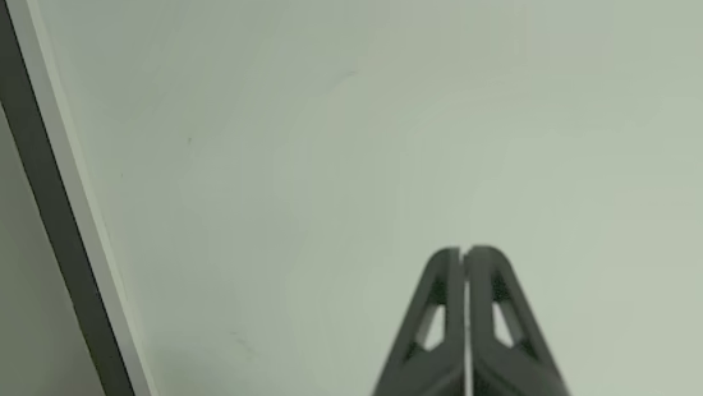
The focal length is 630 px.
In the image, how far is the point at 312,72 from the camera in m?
0.648

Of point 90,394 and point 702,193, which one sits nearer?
point 702,193

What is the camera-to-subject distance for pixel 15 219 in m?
0.746

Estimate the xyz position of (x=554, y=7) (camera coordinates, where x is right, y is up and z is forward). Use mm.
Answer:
(192, 182, 574)

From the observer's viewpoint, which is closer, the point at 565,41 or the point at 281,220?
the point at 565,41

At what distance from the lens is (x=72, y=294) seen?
2.728ft

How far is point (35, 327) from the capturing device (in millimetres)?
774

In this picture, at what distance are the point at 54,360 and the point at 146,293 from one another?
0.130m

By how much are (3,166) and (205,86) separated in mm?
239

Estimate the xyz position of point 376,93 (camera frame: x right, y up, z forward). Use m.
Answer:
(0.027, 0.107, 0.646)

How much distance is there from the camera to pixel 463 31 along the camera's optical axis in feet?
1.973

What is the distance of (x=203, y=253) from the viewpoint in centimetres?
77.9

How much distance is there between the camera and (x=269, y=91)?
666 millimetres

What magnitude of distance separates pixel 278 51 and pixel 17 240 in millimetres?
367

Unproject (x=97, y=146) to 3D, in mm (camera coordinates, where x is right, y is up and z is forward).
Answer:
(-274, 56, 734)

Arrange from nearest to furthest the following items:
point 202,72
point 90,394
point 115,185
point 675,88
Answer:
point 675,88 → point 202,72 → point 115,185 → point 90,394

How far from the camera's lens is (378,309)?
77.3 centimetres

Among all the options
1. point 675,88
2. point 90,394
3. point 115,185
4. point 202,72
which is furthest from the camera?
point 90,394

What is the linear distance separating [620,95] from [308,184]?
34.7 cm

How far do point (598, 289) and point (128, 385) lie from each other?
63.6 cm

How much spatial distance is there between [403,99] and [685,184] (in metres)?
0.318

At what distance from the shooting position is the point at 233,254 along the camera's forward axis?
0.772 m

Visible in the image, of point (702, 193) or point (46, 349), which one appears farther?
point (46, 349)
